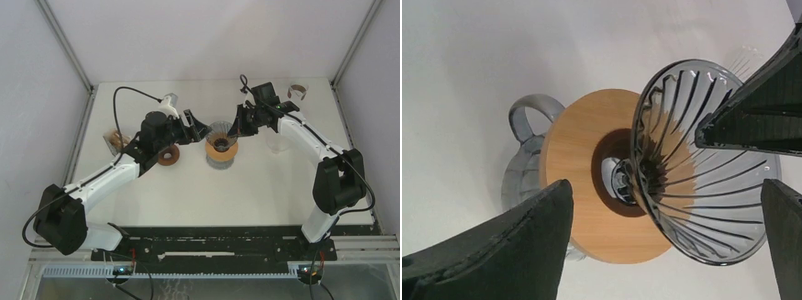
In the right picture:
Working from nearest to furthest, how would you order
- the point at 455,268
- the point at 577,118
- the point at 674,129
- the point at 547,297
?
the point at 455,268 < the point at 547,297 < the point at 674,129 < the point at 577,118

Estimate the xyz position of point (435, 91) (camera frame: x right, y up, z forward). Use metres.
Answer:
(-0.125, 0.046, 0.328)

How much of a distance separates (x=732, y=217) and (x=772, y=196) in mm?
98

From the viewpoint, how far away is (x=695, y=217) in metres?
0.22

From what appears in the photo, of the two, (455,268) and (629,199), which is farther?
(629,199)

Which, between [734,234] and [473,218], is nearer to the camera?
[734,234]

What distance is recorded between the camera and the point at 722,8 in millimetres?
543

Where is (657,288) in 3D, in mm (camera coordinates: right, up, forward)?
(55, -136, 385)

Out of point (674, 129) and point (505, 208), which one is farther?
point (505, 208)

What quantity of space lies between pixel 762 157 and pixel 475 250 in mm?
189

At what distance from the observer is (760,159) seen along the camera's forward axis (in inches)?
9.06

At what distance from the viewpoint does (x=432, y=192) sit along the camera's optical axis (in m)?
0.31

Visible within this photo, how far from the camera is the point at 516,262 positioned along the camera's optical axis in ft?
0.33

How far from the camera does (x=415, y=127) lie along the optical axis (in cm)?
31.5

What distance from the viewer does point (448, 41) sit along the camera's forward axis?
13.41 inches

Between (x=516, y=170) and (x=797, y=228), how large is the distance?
25.2 cm

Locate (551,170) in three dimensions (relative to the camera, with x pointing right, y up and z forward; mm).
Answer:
(-29, -12, 243)

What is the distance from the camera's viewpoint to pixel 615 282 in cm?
36.5

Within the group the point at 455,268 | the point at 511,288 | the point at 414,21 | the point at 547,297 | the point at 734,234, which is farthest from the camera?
the point at 414,21

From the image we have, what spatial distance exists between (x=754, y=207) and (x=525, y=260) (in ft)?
0.51

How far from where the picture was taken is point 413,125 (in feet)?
1.03

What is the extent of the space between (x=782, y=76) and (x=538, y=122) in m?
0.21

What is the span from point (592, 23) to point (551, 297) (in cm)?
34.3
